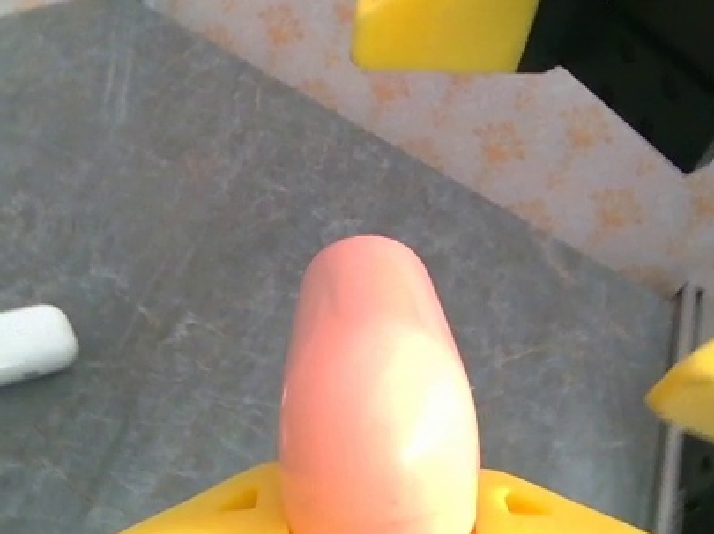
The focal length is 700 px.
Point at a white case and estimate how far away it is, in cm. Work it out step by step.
Location: (16, 346)
Opposite edges: (7, 310), (25, 380)
Span in pixels = sqrt((25 - 7)^2 + (380 - 310)^2) = 72 px
True span ≈ 4.3 cm
Distance from the camera = focal length * true span / span in pixels = 700 * 4.3 / 72 = 41.8 cm
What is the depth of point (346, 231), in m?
0.600
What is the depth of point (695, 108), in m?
0.175
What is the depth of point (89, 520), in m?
0.349
